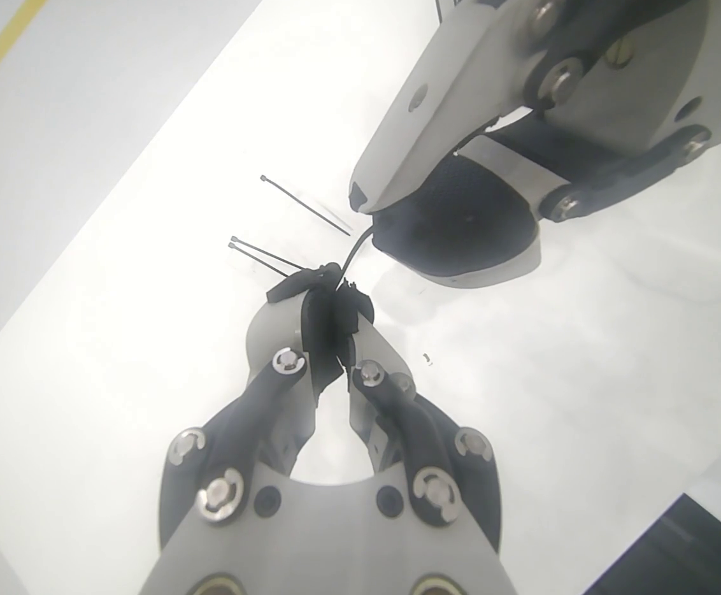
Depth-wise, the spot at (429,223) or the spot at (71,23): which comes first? the spot at (429,223)
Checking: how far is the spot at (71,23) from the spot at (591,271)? 196.7 centimetres
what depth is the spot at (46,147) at 95.7 centimetres
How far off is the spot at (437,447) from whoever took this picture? 7.1 centimetres
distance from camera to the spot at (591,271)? 26.6 centimetres
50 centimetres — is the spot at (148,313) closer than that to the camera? yep
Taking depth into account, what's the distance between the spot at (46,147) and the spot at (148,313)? 128.3 centimetres
